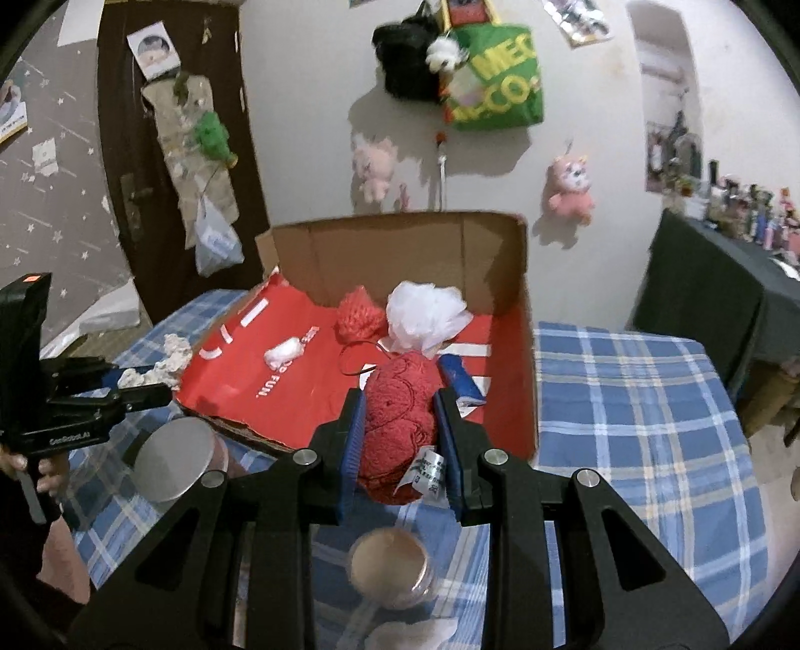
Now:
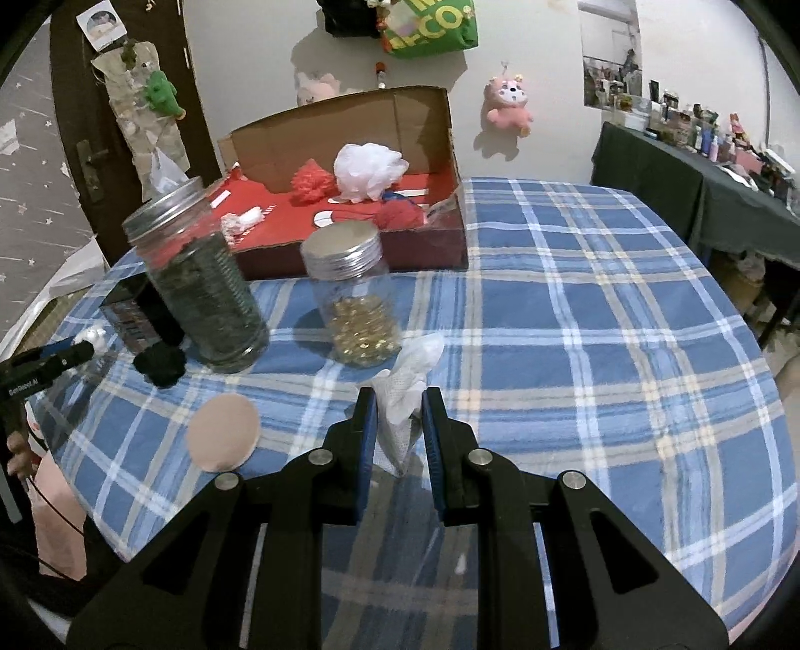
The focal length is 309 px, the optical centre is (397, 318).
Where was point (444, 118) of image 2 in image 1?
[518, 257]
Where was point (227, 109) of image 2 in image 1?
[280, 161]
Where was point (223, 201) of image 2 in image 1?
[260, 314]
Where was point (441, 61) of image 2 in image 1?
[505, 136]
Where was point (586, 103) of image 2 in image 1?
[647, 188]
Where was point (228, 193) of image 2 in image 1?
[265, 302]
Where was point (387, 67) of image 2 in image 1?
[448, 139]
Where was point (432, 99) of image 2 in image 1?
[506, 229]
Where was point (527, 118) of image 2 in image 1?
[588, 205]
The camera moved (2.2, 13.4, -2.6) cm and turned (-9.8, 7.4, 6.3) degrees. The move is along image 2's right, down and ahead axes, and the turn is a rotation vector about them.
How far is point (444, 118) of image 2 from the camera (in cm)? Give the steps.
In image 1: (518, 257)
Lens distortion: too large to triangulate
Estimated depth ≈ 36.6 cm
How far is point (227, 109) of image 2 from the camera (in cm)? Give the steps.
In image 1: (280, 161)
Lens distortion: too large to triangulate
Estimated depth ≈ 109.3 cm
